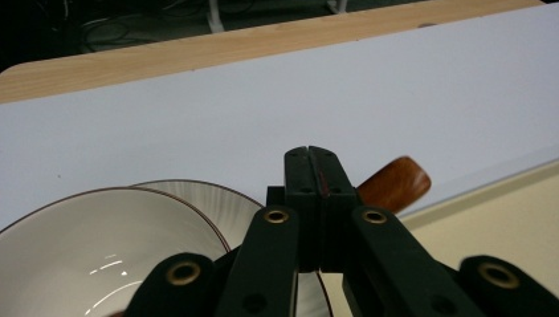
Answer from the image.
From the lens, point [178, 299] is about 5.1 centimetres away.
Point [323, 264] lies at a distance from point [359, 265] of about 1.3 centimetres.
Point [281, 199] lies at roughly 8.7 centimetres from the camera.
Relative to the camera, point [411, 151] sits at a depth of 26.0 centimetres.
